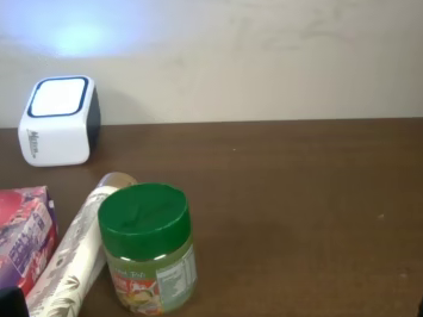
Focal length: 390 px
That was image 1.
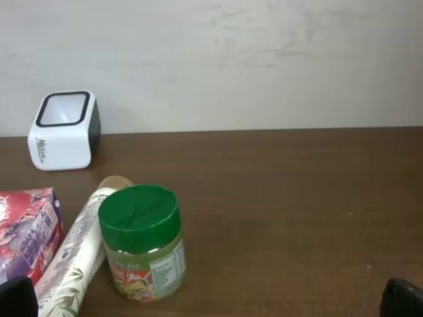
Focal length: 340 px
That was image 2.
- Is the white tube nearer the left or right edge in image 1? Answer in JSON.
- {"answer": "left"}
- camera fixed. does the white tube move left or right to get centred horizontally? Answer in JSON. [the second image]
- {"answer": "right"}
